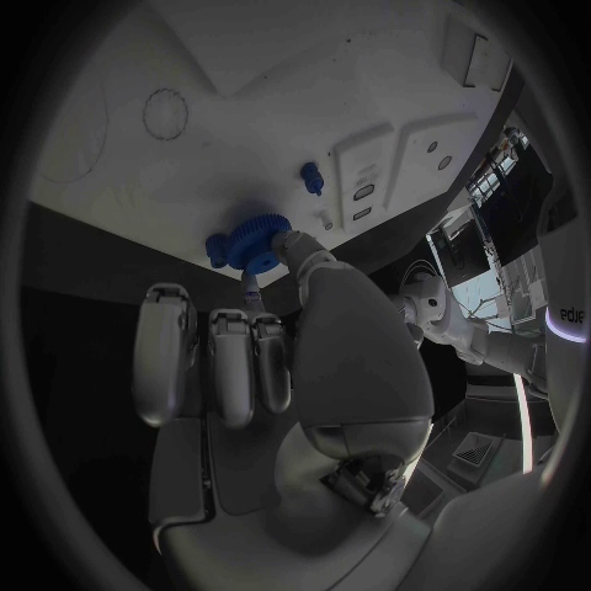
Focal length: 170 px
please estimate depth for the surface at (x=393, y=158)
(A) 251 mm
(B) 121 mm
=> B
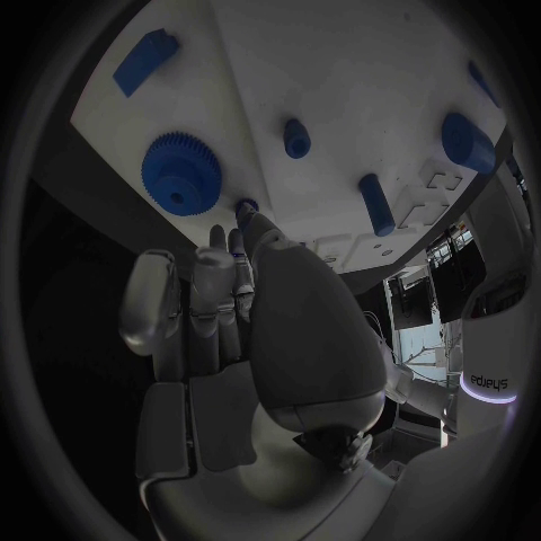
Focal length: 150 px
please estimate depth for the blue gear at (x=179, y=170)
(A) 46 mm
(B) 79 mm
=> B
